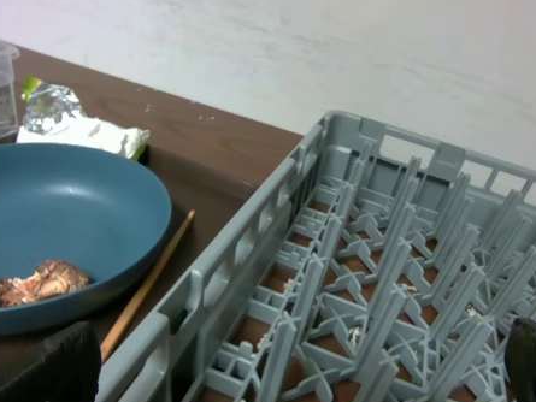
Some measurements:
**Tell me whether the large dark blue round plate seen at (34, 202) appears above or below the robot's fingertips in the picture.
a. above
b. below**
a

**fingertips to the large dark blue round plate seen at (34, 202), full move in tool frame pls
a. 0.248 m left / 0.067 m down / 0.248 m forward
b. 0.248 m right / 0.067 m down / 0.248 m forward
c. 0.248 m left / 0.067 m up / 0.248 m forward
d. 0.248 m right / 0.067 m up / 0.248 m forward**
a

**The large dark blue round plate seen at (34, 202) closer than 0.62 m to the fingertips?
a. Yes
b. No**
a

